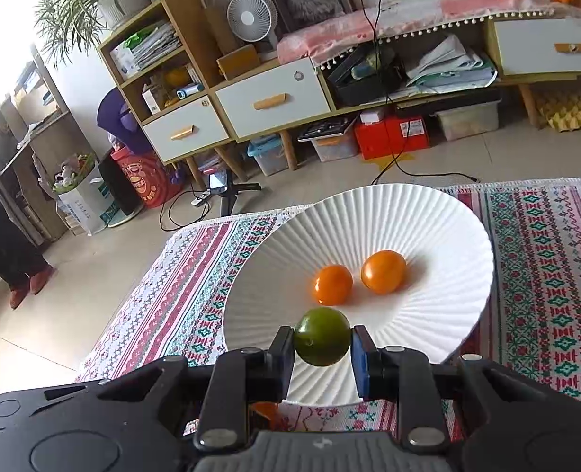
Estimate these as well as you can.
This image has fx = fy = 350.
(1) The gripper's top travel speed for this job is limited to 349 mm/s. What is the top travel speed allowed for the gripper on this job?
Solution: The top travel speed allowed is 349 mm/s.
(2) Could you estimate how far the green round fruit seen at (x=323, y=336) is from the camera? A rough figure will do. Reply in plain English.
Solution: It's about 13 cm away.
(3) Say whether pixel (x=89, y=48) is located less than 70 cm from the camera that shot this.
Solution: nope
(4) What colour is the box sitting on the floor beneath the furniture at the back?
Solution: The box on the floor is red.
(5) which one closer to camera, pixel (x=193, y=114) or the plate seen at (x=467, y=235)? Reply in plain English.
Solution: Should be the plate seen at (x=467, y=235).
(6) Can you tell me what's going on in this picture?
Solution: A black gripper holds a round fruit over a large plate on a patterned cloth, with a cluttered room of shelves and drawers behind it.
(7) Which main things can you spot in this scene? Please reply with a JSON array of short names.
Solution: ["plate", "round fruits", "gripper", "patterned tablecloth", "fan", "drawers", "shelf", "plant", "storage bins"]
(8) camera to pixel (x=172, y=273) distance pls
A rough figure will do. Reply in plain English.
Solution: Its depth is about 45 cm.
